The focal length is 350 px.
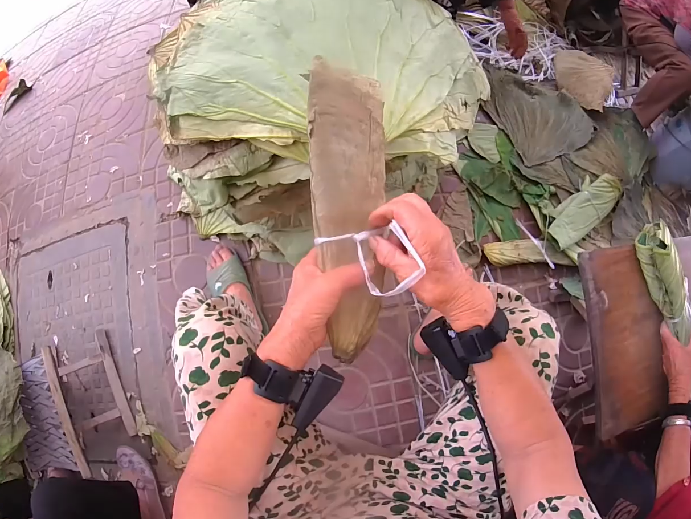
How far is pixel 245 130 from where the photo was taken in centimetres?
47.2

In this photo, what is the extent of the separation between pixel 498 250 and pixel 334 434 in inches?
22.10

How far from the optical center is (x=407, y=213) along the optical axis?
32.2 centimetres

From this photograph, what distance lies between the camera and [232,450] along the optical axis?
0.286 meters

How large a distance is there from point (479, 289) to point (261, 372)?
0.737 feet

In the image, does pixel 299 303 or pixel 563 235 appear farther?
pixel 563 235

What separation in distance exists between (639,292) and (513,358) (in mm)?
418

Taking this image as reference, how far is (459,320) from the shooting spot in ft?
1.053

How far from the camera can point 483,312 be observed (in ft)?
1.024

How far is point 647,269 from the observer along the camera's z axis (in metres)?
0.461

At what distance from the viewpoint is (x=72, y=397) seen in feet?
2.259

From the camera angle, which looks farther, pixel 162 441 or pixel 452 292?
pixel 162 441

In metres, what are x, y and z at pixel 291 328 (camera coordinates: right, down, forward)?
(-0.049, 0.063, 0.315)

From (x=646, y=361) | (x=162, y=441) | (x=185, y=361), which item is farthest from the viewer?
(x=162, y=441)

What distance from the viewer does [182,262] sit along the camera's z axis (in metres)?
0.775

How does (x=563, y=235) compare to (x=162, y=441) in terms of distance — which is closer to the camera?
(x=162, y=441)

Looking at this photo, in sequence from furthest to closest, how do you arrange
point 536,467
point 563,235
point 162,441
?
1. point 563,235
2. point 162,441
3. point 536,467

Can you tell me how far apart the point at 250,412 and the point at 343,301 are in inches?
5.62

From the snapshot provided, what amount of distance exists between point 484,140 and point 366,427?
0.812m

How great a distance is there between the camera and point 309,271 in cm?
35.3

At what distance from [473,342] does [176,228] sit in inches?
29.04

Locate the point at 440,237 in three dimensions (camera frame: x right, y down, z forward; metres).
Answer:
(0.088, -0.022, 0.319)

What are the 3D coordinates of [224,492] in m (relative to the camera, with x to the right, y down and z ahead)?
(-0.120, 0.221, 0.270)
